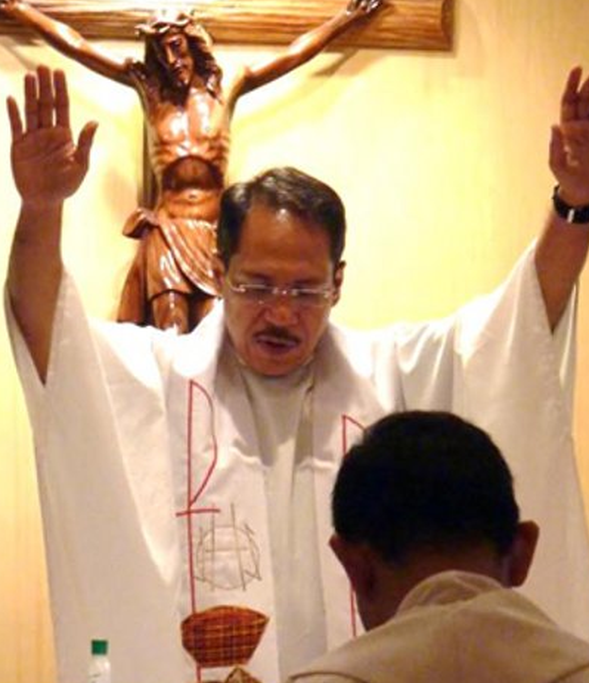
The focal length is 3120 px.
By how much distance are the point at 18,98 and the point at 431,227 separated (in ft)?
3.94

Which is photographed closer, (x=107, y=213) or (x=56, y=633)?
(x=56, y=633)

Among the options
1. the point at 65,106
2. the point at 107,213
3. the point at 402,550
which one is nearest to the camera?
the point at 402,550

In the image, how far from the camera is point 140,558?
5668 millimetres

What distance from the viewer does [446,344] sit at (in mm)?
5964

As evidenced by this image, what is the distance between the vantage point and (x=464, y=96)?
874 centimetres

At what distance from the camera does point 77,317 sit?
5.72 metres

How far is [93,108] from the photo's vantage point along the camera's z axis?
339 inches

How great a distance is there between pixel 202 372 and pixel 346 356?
281 millimetres

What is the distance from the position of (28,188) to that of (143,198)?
3.05 meters

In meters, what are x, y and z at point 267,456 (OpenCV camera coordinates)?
(-0.05, 0.22, 5.92)

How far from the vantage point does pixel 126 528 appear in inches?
224

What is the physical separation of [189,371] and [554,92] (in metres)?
3.06

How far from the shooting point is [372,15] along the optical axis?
28.0 feet

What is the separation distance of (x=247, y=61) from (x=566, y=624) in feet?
10.7

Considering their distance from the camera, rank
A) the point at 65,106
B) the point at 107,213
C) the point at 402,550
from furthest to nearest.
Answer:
1. the point at 107,213
2. the point at 65,106
3. the point at 402,550

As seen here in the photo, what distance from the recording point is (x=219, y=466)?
586cm

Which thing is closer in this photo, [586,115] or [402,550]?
[402,550]

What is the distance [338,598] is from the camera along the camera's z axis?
572 centimetres

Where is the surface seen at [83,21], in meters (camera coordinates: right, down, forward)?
(-0.58, -0.88, 8.52)

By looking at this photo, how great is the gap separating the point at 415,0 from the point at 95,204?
3.44 ft

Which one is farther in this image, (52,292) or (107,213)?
(107,213)

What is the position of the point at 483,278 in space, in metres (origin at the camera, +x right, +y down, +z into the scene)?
(0.52, -0.18, 8.65)
